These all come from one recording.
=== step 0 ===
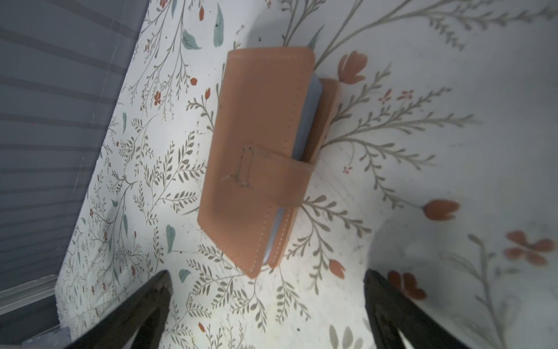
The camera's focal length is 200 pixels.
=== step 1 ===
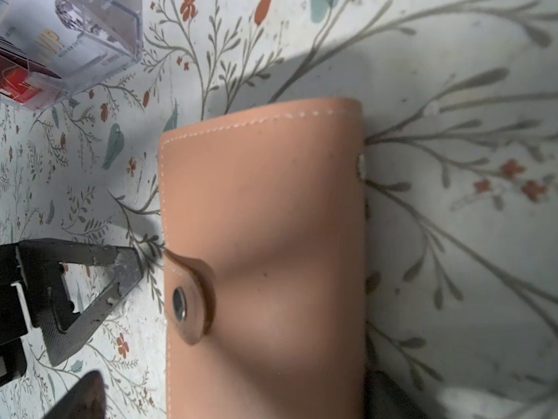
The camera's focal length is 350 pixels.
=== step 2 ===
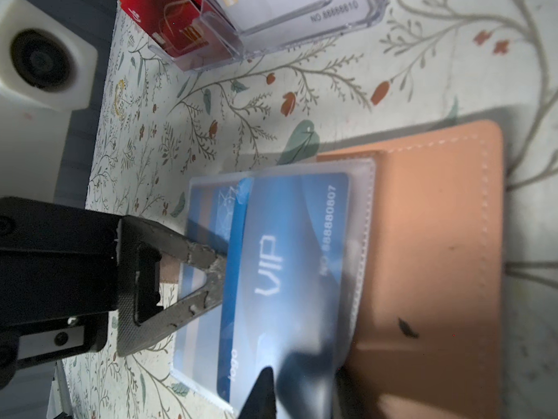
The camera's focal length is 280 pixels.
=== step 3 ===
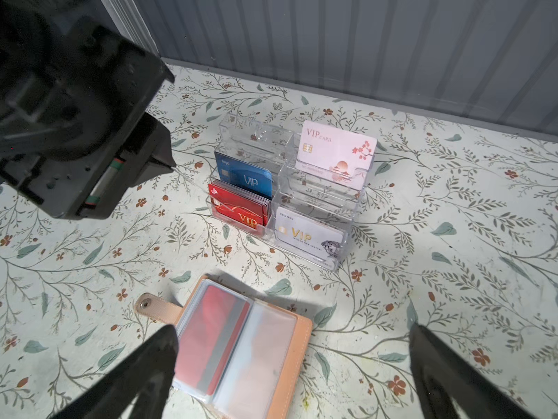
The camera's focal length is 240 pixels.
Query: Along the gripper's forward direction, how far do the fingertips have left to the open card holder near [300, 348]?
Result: About 0.083 m.
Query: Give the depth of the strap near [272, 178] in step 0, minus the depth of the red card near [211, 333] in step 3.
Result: -0.161 m.
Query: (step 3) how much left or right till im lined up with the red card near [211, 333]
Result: 0.086 m to the left.
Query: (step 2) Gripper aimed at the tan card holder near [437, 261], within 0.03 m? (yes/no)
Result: No.
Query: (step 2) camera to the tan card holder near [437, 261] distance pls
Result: About 0.076 m.
